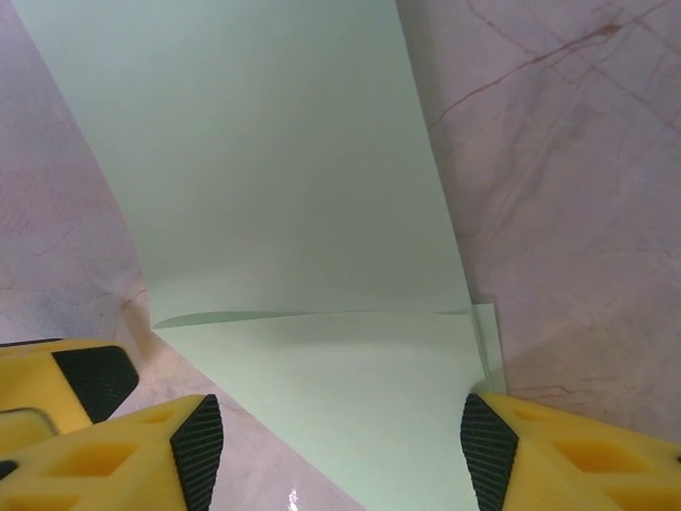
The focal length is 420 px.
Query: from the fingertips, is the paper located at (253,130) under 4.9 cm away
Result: no
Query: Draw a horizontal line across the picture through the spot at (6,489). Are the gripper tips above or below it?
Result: above
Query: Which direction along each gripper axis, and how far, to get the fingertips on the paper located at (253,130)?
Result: left by 2.1 cm; up by 5.6 cm; forward by 3.1 cm
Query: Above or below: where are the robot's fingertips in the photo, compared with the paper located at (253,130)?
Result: below
